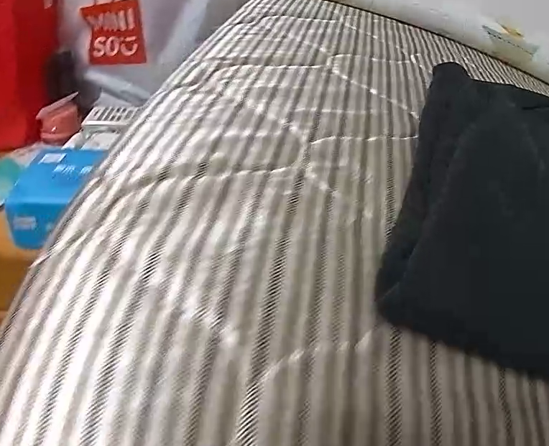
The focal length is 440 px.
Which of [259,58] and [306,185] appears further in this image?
[259,58]

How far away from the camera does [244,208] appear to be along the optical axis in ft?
0.627

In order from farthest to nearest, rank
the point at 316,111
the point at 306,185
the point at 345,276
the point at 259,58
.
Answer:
the point at 259,58 > the point at 316,111 > the point at 306,185 > the point at 345,276

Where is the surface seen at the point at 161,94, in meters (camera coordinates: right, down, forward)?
(-0.071, -0.083, 0.264)

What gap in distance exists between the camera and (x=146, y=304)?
0.147 m

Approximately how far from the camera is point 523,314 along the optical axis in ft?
0.523

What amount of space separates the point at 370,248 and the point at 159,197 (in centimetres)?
9.3

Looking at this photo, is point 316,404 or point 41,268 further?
point 41,268

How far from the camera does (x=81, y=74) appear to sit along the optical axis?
510 millimetres

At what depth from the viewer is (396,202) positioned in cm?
21.3

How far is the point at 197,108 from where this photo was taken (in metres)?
0.253

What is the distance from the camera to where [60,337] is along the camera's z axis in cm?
13.2

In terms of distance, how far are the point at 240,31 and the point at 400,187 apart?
229 millimetres

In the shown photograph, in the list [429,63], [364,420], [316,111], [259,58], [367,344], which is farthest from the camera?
[429,63]

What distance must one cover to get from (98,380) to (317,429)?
2.76 inches

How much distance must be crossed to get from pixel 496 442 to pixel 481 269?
72 mm

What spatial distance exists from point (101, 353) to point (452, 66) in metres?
0.315

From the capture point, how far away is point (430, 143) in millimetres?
252

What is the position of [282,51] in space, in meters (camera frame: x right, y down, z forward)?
(0.002, -0.141, 0.342)

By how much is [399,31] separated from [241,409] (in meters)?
0.473

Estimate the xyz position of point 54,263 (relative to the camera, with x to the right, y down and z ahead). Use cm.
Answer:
(-8.5, 1.0, 15.5)

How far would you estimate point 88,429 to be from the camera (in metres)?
0.111

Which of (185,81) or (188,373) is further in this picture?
(185,81)
